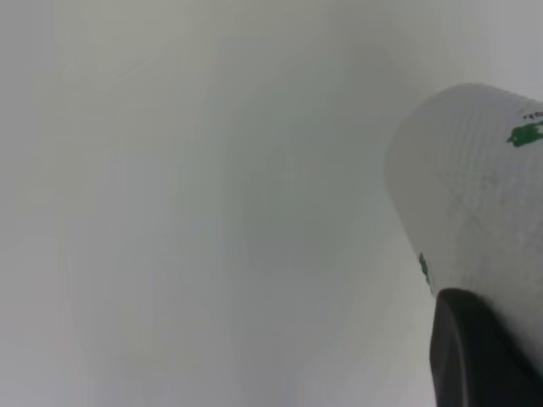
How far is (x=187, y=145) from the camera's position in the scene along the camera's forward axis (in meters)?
0.37

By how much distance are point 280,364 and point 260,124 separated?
16.9 centimetres

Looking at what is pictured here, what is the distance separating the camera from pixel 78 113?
38.3 centimetres

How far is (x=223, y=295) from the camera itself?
1.219 ft

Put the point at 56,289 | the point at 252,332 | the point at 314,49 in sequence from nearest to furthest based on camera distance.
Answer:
the point at 314,49, the point at 252,332, the point at 56,289

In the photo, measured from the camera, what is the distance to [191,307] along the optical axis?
1.235ft

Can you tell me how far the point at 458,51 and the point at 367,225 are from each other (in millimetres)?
124

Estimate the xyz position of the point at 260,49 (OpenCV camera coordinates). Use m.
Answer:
(-0.011, -0.109, 0.354)

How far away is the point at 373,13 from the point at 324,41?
0.04 m

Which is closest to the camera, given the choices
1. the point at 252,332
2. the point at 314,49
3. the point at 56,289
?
the point at 314,49

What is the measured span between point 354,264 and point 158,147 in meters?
0.16

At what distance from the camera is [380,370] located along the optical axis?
1.168 feet

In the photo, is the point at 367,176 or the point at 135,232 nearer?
the point at 367,176

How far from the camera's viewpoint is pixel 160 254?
378 mm

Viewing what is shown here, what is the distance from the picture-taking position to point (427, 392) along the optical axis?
352 mm

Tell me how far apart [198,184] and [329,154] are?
95mm

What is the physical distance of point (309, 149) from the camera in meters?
0.35

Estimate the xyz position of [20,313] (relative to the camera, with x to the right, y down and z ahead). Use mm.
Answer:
(-196, 79, 401)

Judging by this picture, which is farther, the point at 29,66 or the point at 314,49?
the point at 29,66

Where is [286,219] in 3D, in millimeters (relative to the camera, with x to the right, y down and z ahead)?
(6, 7, 359)

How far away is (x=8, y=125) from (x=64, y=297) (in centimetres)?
13.6

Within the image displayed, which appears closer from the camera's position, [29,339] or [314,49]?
[314,49]

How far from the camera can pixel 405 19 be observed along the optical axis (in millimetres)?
334
